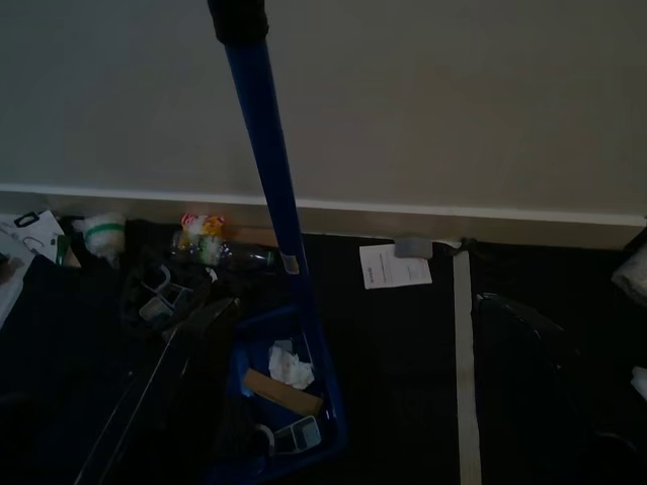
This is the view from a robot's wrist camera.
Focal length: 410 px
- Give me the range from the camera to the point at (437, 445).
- ~659mm
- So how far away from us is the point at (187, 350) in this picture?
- ~81mm
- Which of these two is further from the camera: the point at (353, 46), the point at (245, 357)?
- The point at (245, 357)
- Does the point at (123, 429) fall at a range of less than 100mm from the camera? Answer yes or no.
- Yes
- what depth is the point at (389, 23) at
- ~488mm
